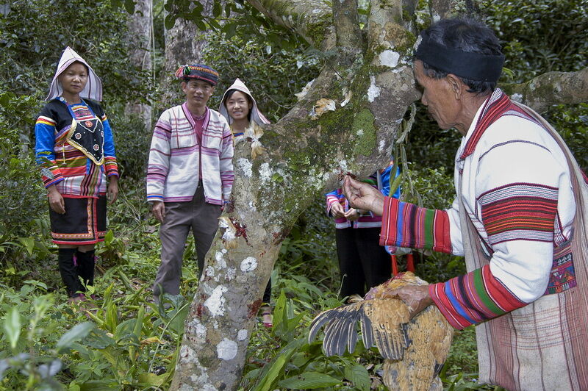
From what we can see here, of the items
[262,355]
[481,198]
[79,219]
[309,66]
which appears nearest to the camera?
[481,198]

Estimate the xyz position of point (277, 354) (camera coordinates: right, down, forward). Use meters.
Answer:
(-0.09, 0.87, 3.05)

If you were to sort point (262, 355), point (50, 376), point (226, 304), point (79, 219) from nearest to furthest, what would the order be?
point (50, 376), point (226, 304), point (262, 355), point (79, 219)

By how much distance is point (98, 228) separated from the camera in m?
4.77

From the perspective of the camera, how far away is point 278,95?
6.66m

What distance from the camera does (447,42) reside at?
200 cm

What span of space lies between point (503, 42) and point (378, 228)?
387 cm

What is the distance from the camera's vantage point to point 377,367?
3.33 m

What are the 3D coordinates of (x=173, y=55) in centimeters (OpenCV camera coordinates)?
(-178, -207, 827)

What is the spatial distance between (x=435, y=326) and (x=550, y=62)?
6.21 metres

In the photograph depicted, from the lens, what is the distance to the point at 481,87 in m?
2.03

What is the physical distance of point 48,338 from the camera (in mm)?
2803

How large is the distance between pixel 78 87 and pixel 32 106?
78cm

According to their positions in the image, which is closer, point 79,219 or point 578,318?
point 578,318

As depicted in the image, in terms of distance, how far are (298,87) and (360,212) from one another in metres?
2.66

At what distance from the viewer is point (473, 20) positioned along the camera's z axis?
2.32 meters

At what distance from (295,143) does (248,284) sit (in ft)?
2.04

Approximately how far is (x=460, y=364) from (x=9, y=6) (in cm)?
612

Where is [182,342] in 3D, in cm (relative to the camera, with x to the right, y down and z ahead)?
(-48, 64, 241)

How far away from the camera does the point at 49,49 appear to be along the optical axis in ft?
22.5

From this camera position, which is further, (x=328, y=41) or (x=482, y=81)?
(x=328, y=41)

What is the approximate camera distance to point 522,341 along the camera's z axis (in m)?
2.03
